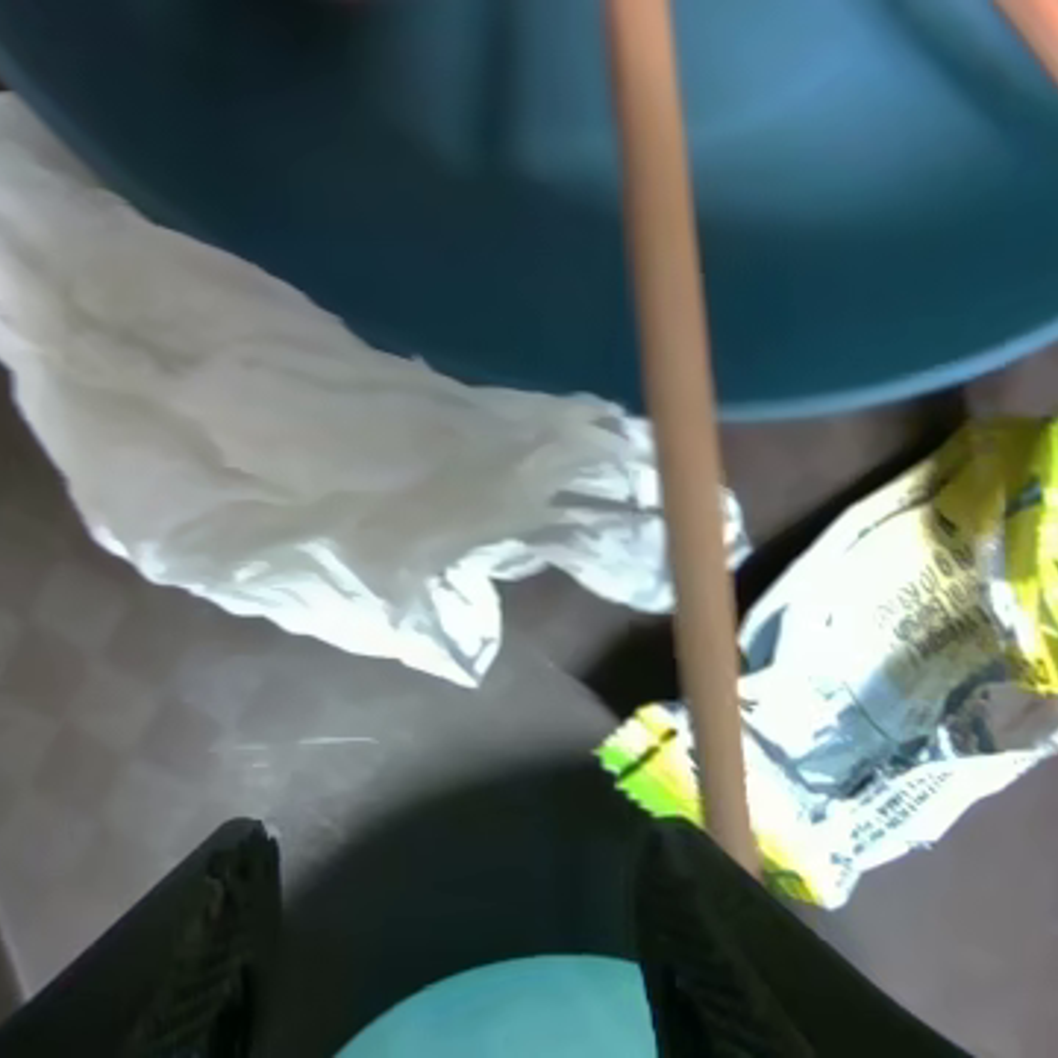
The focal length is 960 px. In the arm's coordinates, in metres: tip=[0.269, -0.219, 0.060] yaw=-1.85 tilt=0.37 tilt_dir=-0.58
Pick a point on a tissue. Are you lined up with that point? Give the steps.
Tissue: pixel (327, 486)
Spot straight below the gripper: (395, 688)
Gap right in the image ≈ -0.011 m
Gap up in the image ≈ 0.035 m
Image right, in the arm's axes = (cos(yaw), sin(yaw)) = (cos(-1.85), sin(-1.85)) = (-0.276, -0.961)
Image up, in the arm's axes = (-sin(yaw), cos(yaw)) = (0.961, -0.276)
Move = gap right × image right + gap up × image up = -0.011 × (-0.276, -0.961) + 0.035 × (0.961, -0.276) = (0.037, 0.001) m
Target = tip + move = (0.269, -0.219) + (0.037, 0.001) = (0.306, -0.218) m
Length of the move = √(0.037² + 0.001²) = 0.037 m
Lined up (within 0.02 m)? 0.037 ≥ 0.02, so no
